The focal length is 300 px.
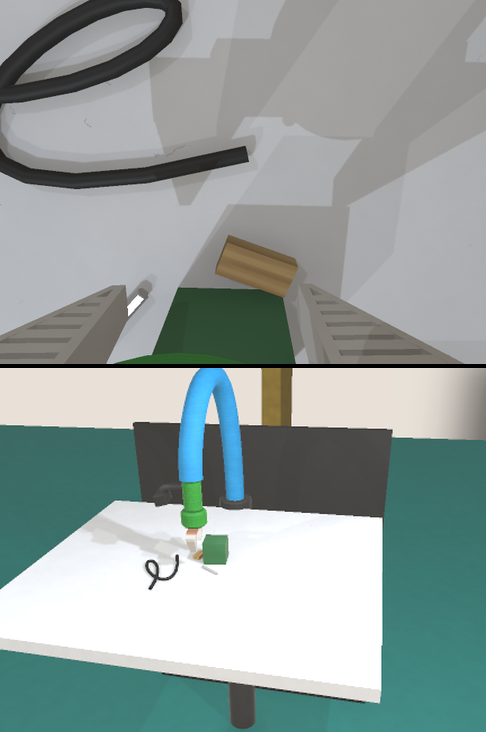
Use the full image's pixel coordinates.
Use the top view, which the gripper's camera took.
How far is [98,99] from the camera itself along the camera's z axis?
0.411 feet

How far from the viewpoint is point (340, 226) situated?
137mm

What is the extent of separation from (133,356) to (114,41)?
0.15 meters

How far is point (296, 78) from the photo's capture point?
122 mm

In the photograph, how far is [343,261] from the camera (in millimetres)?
141

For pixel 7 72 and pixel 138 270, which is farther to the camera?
pixel 138 270

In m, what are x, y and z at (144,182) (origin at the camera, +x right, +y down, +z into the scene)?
(-0.042, 0.000, 0.127)

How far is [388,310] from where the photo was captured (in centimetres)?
14.7

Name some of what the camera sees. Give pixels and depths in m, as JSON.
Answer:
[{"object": "block", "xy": [256, 266], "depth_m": 0.132}]

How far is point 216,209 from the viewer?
0.446ft

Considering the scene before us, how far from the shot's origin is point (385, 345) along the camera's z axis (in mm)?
74

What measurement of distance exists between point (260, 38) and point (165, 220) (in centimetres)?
8.8

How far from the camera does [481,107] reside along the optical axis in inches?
4.89

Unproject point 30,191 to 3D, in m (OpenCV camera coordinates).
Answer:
(-0.095, 0.004, 0.135)

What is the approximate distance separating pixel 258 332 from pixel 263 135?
79 millimetres

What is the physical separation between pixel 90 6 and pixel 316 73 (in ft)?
0.29

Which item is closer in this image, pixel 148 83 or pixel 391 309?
pixel 148 83

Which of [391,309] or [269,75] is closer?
[269,75]
